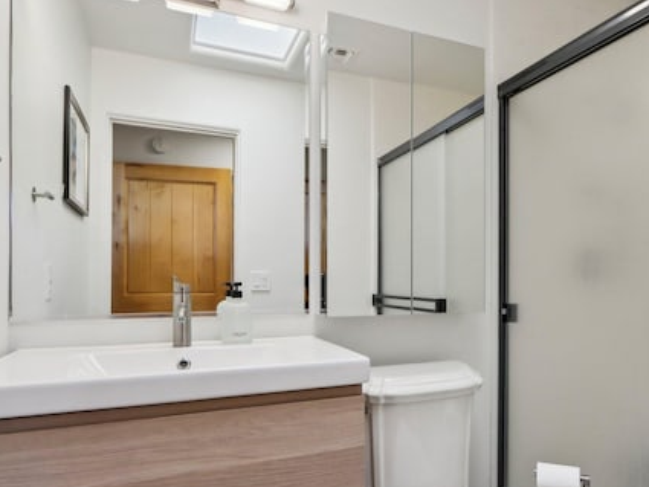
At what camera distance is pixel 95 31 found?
4.73 feet

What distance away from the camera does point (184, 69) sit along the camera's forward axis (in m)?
1.51

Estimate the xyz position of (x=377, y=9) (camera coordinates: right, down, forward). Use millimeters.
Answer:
(196, -813, 1664)

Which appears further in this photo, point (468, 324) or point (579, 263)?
point (468, 324)

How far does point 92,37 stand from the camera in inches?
56.9

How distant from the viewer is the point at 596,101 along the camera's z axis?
1353mm

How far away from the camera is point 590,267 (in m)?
1.34

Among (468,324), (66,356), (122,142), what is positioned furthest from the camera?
(468,324)

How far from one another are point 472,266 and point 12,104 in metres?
1.45

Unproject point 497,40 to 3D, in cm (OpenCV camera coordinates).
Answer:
(68, -80, 180)

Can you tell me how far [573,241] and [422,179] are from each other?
22.1 inches

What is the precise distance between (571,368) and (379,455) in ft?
2.23

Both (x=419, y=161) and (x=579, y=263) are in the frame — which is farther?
(x=419, y=161)

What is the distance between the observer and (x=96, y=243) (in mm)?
1415

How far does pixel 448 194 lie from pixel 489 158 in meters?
0.24

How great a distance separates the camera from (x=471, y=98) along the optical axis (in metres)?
1.74

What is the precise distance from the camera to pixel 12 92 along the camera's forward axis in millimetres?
1325

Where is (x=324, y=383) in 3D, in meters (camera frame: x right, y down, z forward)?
(0.00, 0.31, 0.99)

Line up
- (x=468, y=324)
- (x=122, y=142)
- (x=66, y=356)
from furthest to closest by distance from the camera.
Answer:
(x=468, y=324), (x=122, y=142), (x=66, y=356)

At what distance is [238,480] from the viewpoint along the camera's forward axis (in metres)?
0.92

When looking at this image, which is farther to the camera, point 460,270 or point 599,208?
point 460,270

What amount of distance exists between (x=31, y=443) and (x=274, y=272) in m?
0.80

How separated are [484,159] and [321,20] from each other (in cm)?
75
